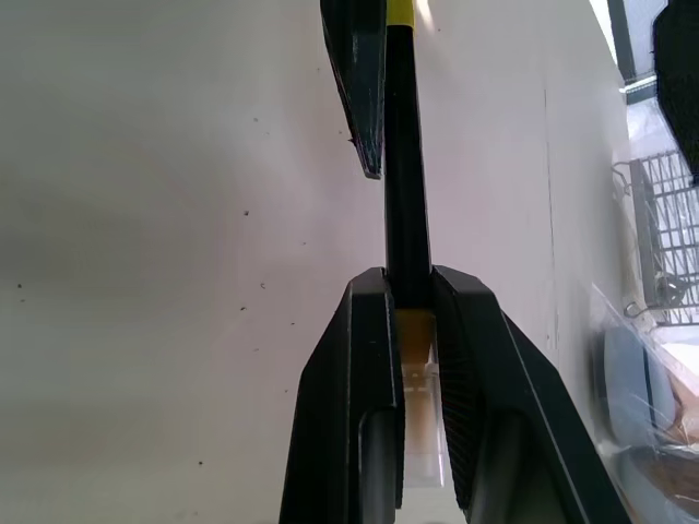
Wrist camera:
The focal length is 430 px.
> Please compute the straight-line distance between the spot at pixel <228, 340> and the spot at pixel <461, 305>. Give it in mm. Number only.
76
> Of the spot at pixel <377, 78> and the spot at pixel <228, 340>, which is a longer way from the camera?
spot at pixel <228, 340>
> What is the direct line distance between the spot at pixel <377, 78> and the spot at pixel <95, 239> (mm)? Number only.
77
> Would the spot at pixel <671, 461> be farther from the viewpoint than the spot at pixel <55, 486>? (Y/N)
Y.
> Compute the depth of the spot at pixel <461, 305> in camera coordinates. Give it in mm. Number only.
74
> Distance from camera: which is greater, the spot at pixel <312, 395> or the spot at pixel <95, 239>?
spot at pixel <95, 239>
